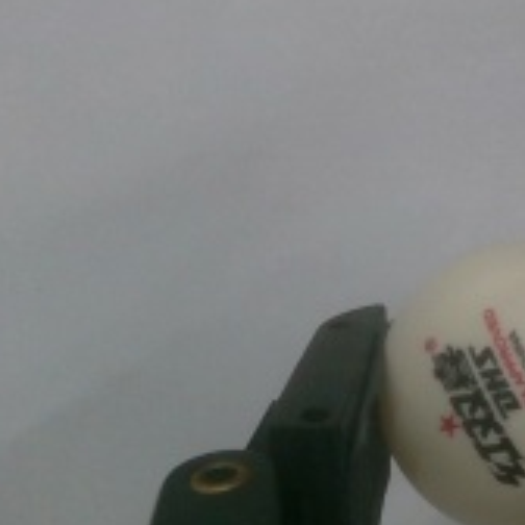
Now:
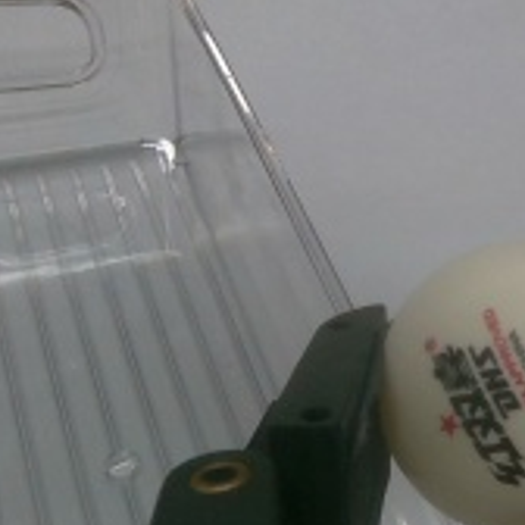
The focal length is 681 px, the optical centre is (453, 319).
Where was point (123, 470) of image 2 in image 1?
out of view
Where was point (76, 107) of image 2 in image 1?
out of view
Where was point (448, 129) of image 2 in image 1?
[35, 105]
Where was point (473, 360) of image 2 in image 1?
moved
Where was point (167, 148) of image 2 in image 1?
out of view
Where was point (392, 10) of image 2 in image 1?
out of view
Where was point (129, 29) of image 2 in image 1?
out of view
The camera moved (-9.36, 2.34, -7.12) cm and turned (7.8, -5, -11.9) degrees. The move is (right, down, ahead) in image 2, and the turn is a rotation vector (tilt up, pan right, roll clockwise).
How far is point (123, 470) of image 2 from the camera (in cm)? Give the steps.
In image 1: out of view, so can't triangulate
Depth by eye ≈ 18.1 cm
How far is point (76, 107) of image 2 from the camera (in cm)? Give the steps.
In image 1: out of view, so can't triangulate
Depth by eye ≈ 22.8 cm
